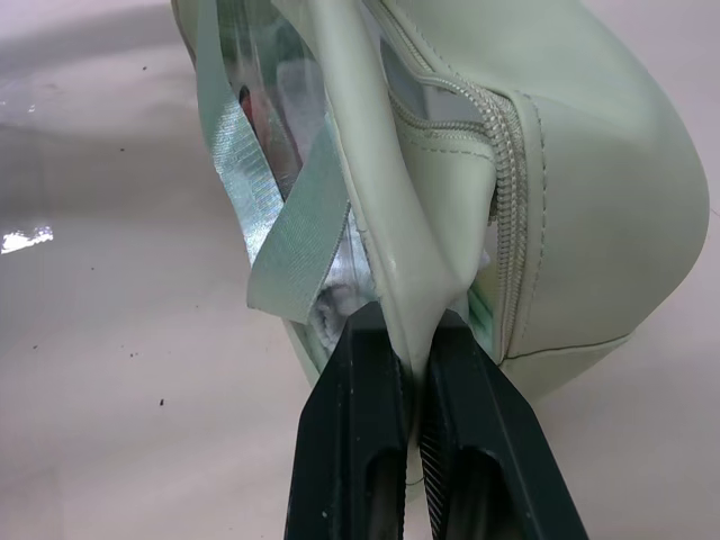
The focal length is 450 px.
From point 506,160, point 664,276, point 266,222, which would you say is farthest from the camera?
point 266,222

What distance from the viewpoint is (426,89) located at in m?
0.091

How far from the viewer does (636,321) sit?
0.372 feet

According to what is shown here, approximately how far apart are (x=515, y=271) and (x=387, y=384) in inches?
1.57

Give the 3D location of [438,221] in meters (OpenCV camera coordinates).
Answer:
(0.016, -0.009, 0.084)

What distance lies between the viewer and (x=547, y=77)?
0.098 meters

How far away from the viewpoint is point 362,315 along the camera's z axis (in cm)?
7.9

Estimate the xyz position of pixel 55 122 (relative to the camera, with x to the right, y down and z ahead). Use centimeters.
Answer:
(-20.9, -10.4, 30.7)

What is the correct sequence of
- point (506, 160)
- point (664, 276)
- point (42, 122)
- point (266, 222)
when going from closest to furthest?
point (506, 160)
point (664, 276)
point (266, 222)
point (42, 122)

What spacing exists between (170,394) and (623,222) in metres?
0.190

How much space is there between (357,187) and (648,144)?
0.204 feet

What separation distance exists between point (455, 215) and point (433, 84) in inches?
1.10

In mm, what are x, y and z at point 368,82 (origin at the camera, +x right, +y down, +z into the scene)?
(3, -35, 82)

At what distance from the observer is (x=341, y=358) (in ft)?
0.229

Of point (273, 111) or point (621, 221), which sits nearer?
point (621, 221)

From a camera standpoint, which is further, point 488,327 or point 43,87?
point 43,87

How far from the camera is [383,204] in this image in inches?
2.92

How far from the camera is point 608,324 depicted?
0.109 m

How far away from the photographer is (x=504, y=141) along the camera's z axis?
7.8 centimetres

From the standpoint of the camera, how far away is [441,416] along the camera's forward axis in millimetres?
62

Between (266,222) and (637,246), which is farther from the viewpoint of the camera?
(266,222)

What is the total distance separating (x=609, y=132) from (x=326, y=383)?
0.073 metres

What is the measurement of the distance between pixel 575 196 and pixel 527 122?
1.8 cm
